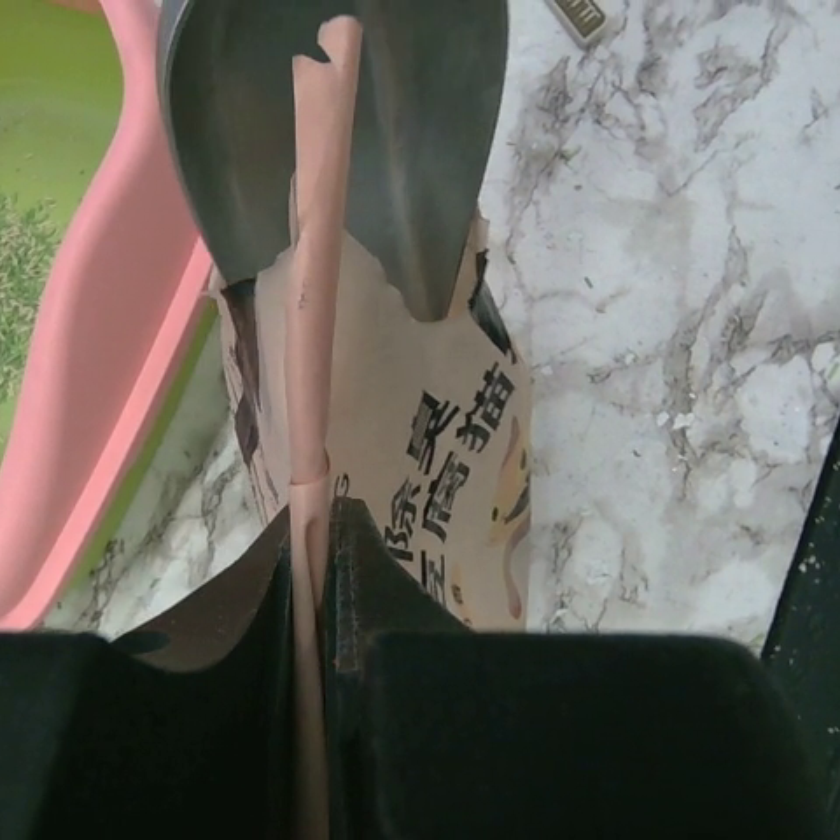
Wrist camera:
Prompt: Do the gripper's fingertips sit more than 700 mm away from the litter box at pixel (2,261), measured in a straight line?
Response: No.

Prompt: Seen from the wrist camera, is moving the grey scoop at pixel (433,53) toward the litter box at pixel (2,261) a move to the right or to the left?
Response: left

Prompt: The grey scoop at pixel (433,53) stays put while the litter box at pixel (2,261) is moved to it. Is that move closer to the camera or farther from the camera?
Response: closer

